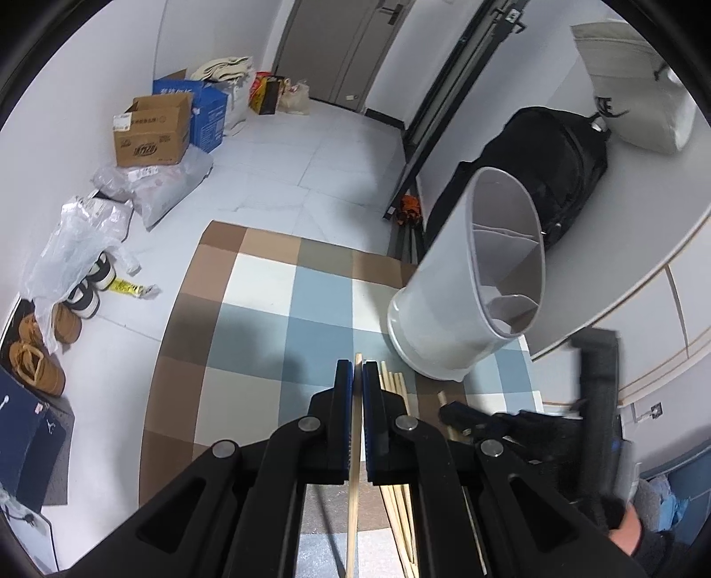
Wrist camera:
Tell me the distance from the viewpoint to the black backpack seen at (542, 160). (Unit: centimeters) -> 31.4 cm
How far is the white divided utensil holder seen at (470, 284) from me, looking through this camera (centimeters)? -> 17.0 cm
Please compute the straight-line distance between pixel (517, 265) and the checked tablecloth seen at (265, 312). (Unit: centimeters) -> 24.2 cm
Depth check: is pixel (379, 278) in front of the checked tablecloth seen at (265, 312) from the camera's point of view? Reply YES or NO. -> NO
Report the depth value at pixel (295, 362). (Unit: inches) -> 8.8 in
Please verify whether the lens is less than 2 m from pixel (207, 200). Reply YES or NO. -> YES
